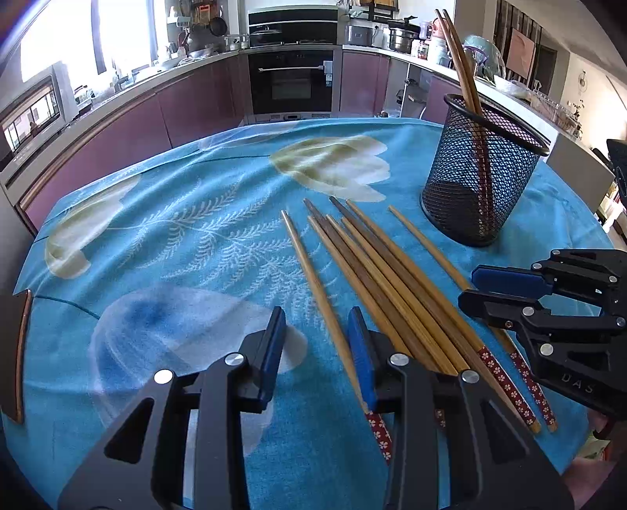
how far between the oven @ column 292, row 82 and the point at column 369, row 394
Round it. roughly 235 centimeters
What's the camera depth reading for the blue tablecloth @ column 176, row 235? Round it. Estimated at 16 centimeters.
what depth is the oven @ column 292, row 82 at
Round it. That's 179 centimeters.
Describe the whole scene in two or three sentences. A table covered with a blue, leaf-patterned cloth has a loose pile of wooden chopsticks on it, with a few more standing in a black holder. Black gripper jaws reach in from the bottom and right edges. Behind the table is a kitchen with purple cabinets, a light countertop and a built-in oven.
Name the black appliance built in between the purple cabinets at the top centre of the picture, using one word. Oven
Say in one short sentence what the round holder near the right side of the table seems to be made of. It seems to be made of black metal mesh.
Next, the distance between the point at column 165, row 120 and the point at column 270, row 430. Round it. About 114 centimeters, straight-line.
